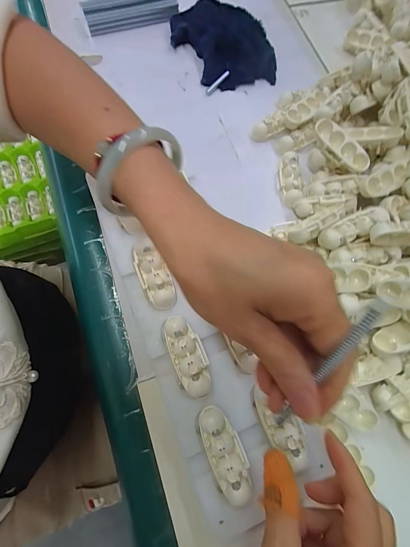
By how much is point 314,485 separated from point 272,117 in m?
0.343

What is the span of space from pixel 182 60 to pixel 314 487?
0.453 m

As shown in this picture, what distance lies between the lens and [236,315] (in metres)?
0.140

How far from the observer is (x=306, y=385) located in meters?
0.144

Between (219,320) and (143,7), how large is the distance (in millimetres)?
421

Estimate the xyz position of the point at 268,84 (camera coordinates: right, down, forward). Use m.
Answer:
(0.079, -0.234, 0.364)

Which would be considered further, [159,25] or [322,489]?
[159,25]

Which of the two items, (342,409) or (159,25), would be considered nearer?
(342,409)

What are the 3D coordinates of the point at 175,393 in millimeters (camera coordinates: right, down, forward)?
(-23, 93, 226)

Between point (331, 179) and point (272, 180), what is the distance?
0.195 feet

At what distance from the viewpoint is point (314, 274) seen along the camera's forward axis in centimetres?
12.8

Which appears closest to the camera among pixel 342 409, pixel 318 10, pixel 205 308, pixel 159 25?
pixel 205 308

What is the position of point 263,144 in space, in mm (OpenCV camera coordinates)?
(66, -145, 331)

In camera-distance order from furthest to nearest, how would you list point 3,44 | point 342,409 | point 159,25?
point 159,25 > point 342,409 > point 3,44

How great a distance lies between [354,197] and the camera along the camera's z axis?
0.294 m

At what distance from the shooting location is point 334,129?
28.9 centimetres

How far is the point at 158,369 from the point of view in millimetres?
231

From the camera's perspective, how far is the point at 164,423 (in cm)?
22.6

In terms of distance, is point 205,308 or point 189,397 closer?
point 205,308

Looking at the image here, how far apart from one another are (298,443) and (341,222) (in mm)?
186

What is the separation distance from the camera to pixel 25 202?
504 millimetres

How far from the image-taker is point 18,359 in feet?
0.816

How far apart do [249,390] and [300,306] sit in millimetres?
125
